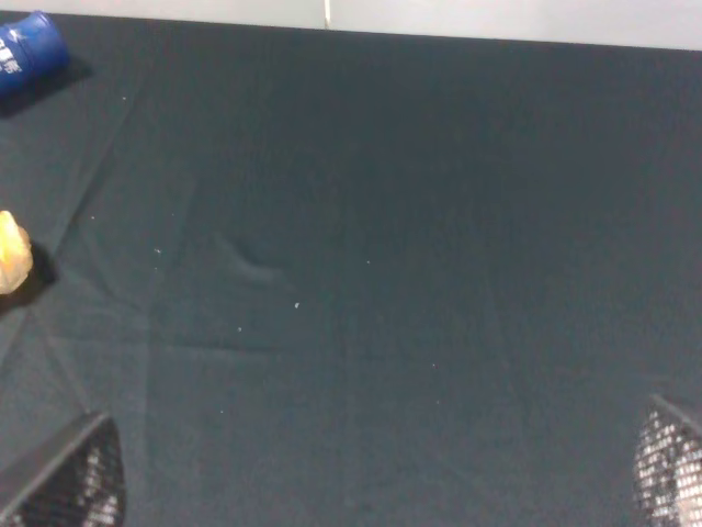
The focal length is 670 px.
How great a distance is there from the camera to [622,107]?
59.5cm

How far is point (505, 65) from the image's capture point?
63.0 cm

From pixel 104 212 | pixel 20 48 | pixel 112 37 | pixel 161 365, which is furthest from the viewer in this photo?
pixel 112 37

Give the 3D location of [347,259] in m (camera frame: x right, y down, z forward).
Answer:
(-0.004, -0.004, 0.476)

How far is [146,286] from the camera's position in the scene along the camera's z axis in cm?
45.6

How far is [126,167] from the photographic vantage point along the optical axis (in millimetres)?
530

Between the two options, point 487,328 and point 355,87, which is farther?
point 355,87

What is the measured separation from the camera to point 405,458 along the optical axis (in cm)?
38.4

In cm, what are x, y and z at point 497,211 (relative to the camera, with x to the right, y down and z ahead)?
(11.0, -4.1, 51.0)

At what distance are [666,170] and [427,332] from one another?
0.846 ft

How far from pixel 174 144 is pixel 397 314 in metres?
0.242

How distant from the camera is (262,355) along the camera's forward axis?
424mm

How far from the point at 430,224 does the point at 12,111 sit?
1.199 ft

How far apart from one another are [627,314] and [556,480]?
13.4cm

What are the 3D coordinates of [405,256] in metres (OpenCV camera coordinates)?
(0.038, -0.006, 0.479)

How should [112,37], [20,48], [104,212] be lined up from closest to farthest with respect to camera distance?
[104,212]
[20,48]
[112,37]

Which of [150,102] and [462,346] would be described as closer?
[462,346]

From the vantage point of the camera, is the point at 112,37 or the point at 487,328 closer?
the point at 487,328

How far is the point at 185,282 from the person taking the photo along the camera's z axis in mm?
459

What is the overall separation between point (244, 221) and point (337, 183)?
3.18 inches

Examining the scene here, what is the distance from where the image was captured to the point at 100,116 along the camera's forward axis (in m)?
0.568

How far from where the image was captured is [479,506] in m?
0.368

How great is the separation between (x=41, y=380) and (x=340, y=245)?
212mm
